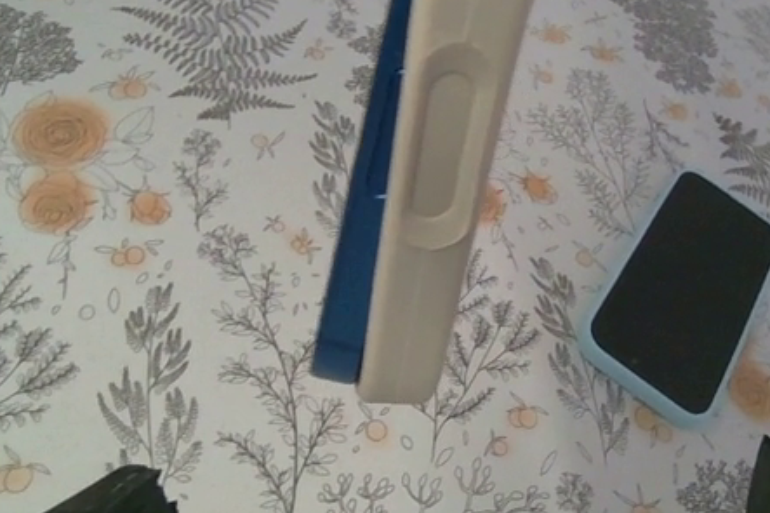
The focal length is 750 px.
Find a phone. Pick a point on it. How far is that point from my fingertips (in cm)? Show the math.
Where the fingertips would meet: at (479, 503), depth ≈ 9.5 cm
Phone: at (668, 319), depth ≈ 37.7 cm
Forward = object depth − fingertip depth = 37.7 − 9.5 = 28.2 cm
Right of the fingertips ≈ 10.1 cm
Down from the fingertips ≈ 0.7 cm
Distance = √(forward² + right² + down²) = √(28.2² + 10.1² + 0.7²) = 30.0 cm
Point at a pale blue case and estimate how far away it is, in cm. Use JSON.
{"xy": [689, 421], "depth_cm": 35.4}
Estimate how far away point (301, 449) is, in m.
0.303
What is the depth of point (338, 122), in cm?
40.1
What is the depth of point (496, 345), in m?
0.355
